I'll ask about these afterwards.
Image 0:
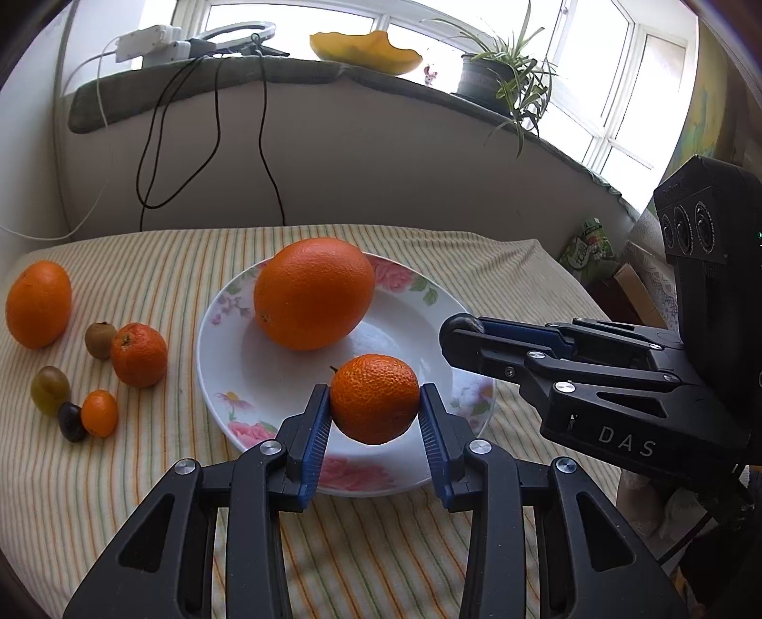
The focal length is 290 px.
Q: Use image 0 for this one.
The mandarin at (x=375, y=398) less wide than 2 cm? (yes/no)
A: no
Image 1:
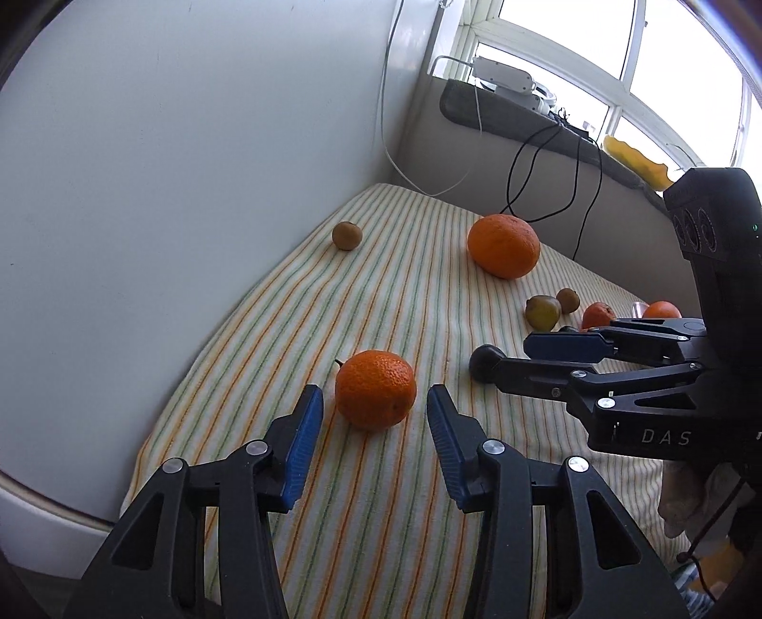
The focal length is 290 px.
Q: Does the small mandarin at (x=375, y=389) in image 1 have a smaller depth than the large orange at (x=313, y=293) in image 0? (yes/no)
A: yes
